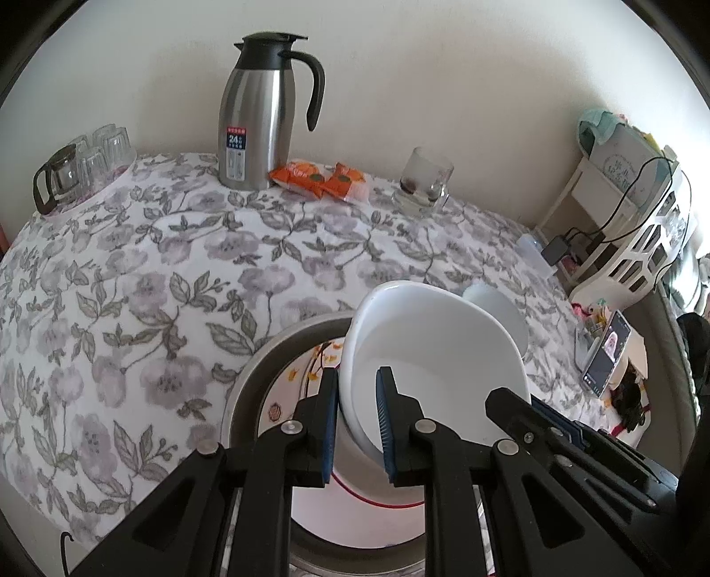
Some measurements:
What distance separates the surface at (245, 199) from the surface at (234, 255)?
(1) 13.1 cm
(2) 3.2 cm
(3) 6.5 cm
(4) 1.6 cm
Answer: 1
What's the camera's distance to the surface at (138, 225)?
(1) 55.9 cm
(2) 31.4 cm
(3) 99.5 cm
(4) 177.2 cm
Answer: 2
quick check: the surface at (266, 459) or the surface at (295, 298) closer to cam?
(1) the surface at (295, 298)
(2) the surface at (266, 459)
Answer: 2
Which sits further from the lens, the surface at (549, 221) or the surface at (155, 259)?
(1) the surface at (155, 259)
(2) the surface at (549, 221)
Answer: 2
